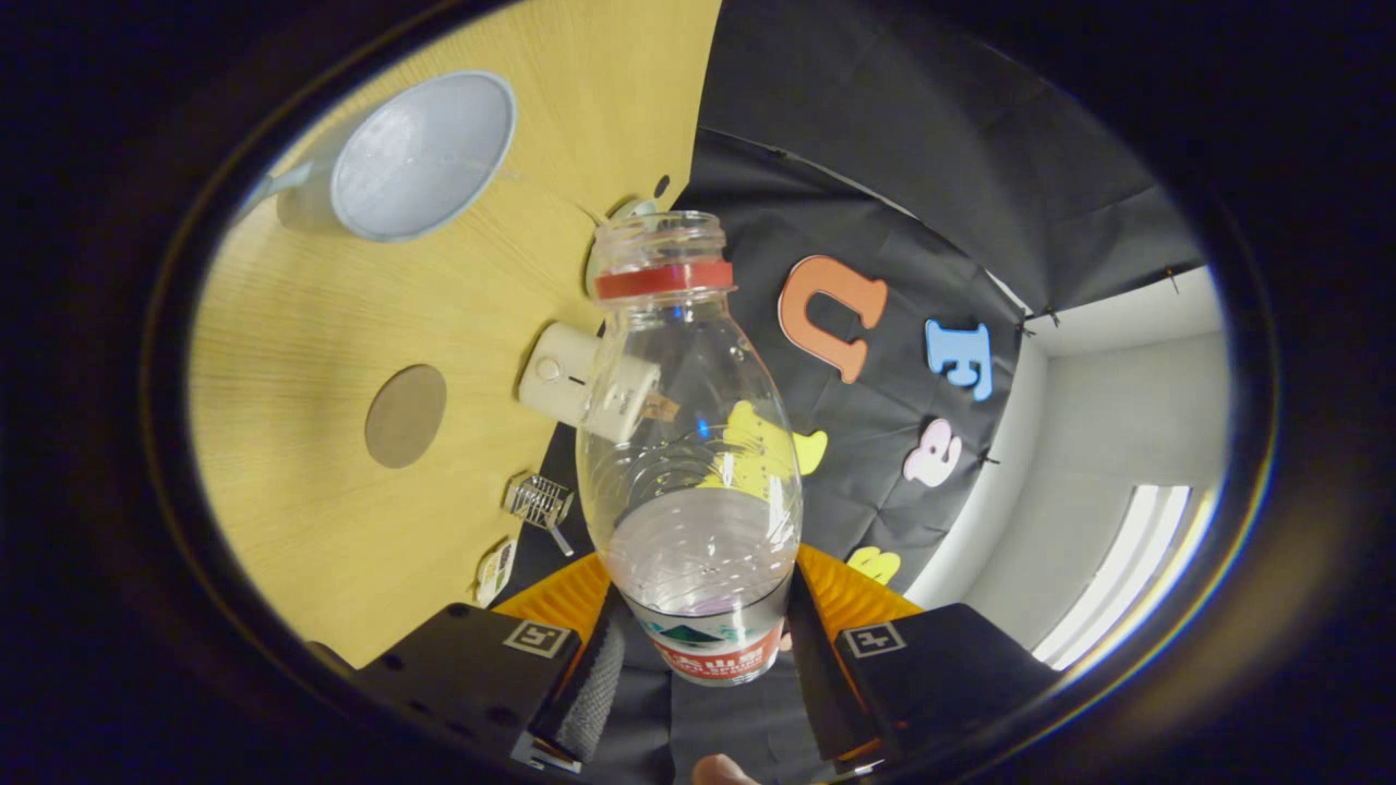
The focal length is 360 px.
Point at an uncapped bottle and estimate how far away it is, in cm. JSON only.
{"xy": [688, 436], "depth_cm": 7.9}
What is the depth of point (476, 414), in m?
0.398
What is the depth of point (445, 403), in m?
0.319
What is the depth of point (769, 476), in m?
0.086
